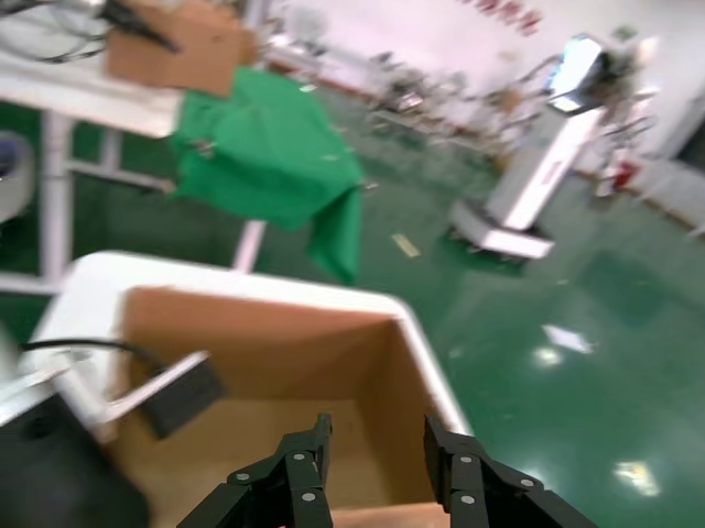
What's the depth to the box @ x=275, y=385 in metres? 0.56 meters
Which of point x=648, y=52 or point x=480, y=125 is the shorter distance from the camera? point x=648, y=52
